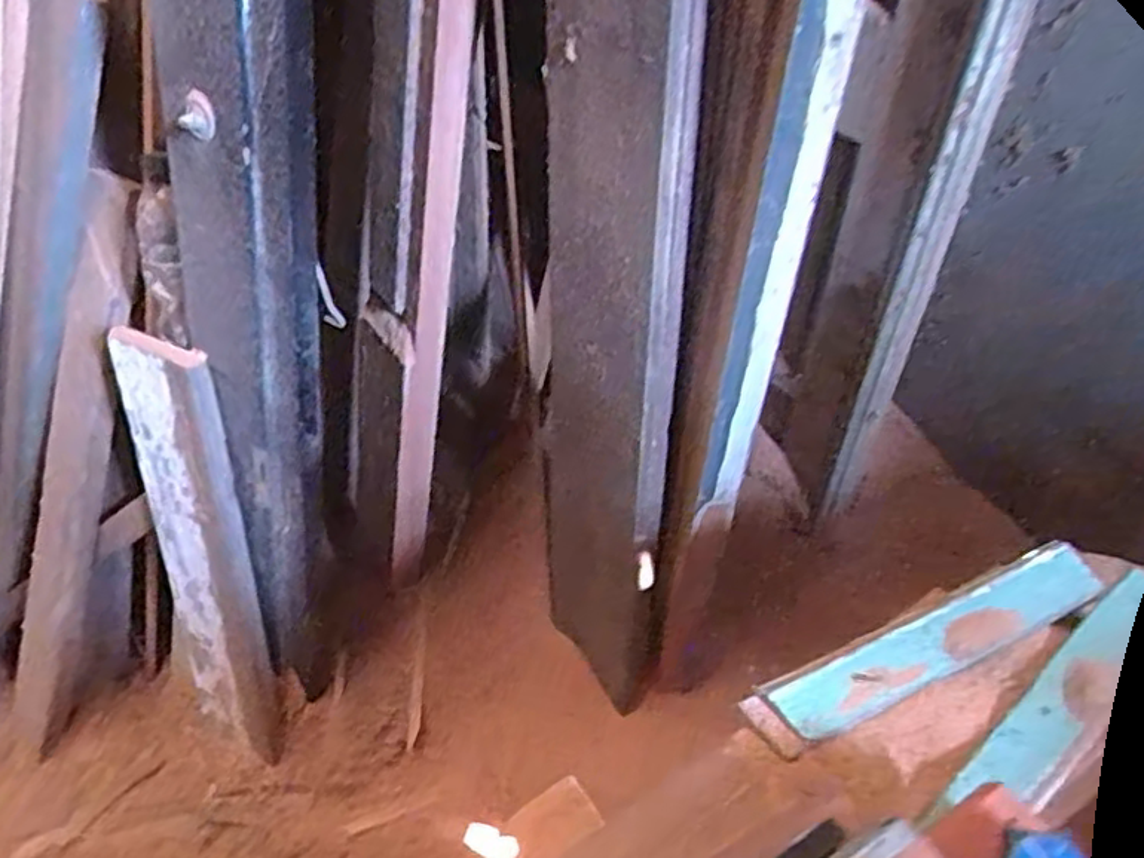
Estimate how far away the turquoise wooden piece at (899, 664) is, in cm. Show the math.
Edges: (757, 733), (1090, 565)
Real size ~ 22.2 cm
Size in the image = sqrt((1090 - 757)**2 + (733 - 565)**2) = 373 px
Focal length ~ 870 px
Depth = focal length * real size / size in the image = 870 * 22.2 / 373 = 51.8 cm
